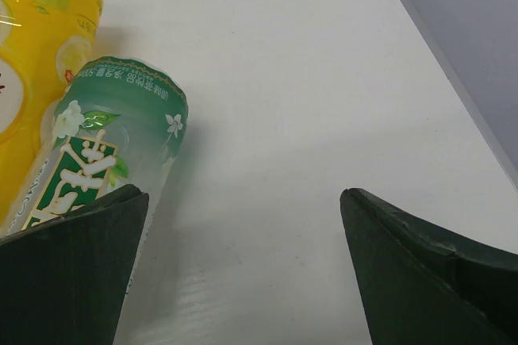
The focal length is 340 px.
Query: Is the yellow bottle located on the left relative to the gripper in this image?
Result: yes
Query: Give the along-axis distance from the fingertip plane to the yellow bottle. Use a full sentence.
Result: Moving straight along its axis, the tool tip reaches the level of the yellow bottle after 67 mm.
